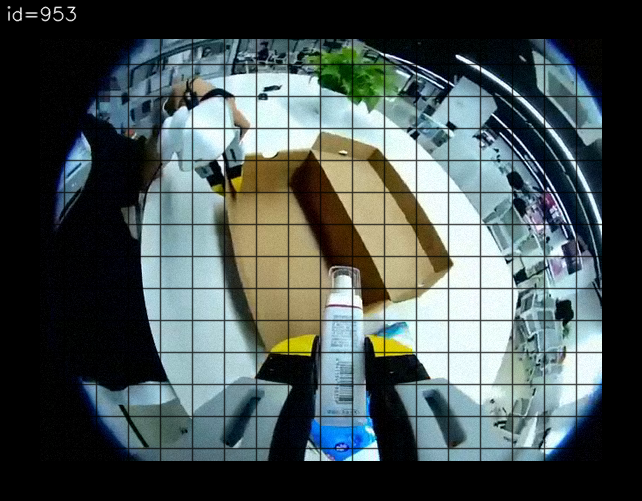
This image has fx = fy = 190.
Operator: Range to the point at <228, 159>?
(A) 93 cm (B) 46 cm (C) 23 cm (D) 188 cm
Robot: C
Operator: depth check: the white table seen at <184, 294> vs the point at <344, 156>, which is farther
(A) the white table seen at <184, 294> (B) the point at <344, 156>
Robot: B
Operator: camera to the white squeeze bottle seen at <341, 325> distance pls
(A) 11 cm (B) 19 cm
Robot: A
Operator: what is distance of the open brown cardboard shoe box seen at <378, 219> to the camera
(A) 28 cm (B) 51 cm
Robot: A
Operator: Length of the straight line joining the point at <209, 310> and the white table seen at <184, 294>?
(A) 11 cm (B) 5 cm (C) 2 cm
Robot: B
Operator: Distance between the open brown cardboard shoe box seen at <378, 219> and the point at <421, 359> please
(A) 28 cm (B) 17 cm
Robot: A
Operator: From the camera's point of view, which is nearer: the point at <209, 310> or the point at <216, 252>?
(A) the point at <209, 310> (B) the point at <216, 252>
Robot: A
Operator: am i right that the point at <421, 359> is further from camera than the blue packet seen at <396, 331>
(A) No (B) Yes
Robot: B
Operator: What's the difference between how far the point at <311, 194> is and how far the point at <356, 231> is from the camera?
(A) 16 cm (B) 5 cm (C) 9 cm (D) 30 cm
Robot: C
